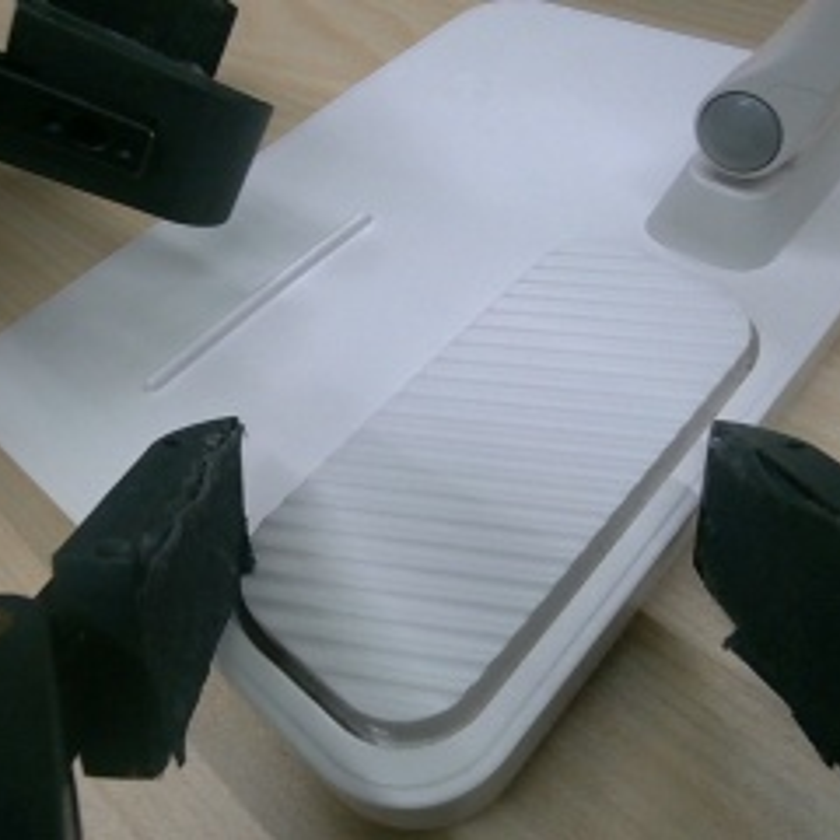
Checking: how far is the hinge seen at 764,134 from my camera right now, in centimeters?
11.3 cm
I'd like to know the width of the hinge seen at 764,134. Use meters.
0.012 m
